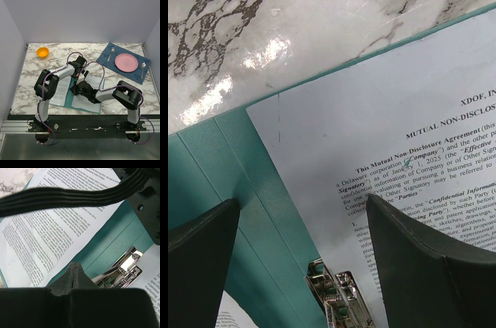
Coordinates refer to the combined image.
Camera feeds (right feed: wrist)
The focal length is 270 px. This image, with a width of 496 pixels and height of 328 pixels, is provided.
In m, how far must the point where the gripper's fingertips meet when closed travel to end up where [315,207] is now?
0.008

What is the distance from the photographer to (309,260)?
0.558 feet

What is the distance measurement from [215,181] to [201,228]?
0.169ft

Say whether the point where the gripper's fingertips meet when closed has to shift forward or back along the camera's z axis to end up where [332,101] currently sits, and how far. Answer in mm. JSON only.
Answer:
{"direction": "back", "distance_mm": 22}

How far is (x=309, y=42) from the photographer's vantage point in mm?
116

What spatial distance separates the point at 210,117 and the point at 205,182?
0.037 metres

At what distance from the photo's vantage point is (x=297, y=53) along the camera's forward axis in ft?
0.384

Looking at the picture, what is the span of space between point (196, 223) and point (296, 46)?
0.276 ft

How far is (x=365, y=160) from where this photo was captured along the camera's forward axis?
5.49 inches

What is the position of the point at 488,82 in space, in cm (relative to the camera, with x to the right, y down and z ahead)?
(7.1, -3.7, 12.6)

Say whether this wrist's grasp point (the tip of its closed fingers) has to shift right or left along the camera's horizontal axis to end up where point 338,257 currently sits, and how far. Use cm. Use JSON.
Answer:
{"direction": "right", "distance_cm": 2.0}

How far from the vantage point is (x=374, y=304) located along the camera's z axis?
18.9 centimetres

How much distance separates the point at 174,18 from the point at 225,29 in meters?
0.022

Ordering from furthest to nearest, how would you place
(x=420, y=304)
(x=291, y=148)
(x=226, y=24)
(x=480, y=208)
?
(x=480, y=208) → (x=291, y=148) → (x=226, y=24) → (x=420, y=304)

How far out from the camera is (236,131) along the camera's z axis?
130mm

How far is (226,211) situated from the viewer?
0.121 meters

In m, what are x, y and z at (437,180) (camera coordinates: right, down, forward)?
(0.056, 0.009, 0.146)

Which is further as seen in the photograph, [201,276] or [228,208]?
[228,208]

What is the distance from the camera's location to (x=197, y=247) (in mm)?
91

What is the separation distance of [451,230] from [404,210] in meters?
0.033

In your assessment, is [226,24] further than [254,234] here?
No

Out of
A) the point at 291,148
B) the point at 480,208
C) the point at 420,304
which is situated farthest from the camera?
the point at 480,208

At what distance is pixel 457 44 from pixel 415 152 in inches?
2.02

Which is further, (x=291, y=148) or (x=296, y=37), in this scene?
(x=291, y=148)

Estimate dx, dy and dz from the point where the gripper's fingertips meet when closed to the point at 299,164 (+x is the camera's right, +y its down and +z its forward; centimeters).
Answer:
(-0.1, -2.0, -0.9)

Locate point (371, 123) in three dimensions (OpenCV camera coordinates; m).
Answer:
(0.019, -0.020, 0.131)

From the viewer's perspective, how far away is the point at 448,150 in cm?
13.9
